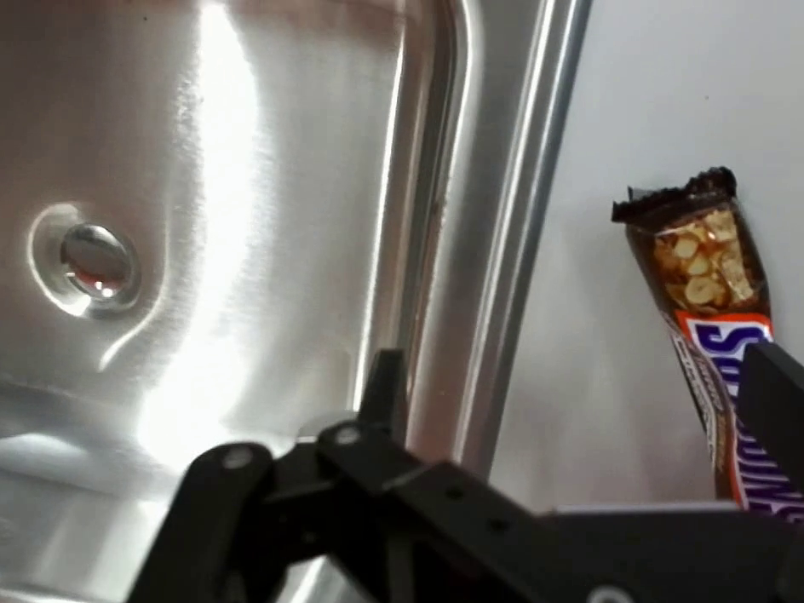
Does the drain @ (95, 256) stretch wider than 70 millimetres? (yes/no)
no

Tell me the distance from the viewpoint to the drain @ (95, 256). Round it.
Around 35 centimetres.

